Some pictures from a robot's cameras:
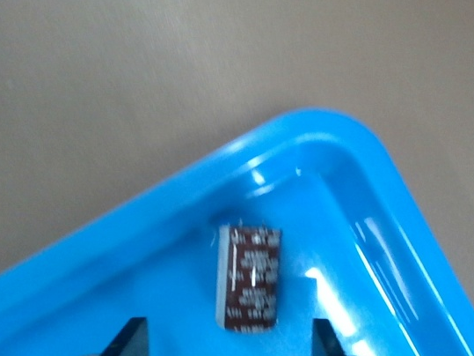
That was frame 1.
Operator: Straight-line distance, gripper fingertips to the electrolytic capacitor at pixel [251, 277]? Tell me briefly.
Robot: 4.1 centimeters, roughly.
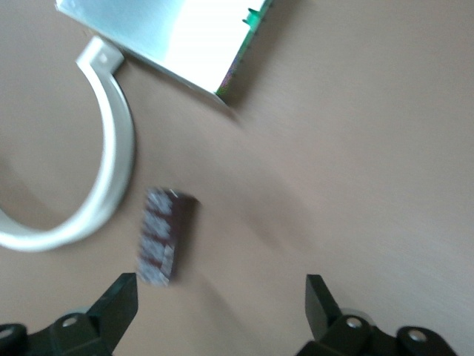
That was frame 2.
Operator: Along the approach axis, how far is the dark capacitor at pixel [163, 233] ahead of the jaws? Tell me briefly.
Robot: Close to 2.9 centimeters.
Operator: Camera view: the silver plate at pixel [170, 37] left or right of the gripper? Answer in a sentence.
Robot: I'd say left.
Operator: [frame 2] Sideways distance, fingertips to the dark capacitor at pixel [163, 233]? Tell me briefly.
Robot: Looks like 4.0 centimeters left.
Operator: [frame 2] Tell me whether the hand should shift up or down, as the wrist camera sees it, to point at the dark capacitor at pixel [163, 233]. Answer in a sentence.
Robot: Head up to aim at the dark capacitor at pixel [163, 233].
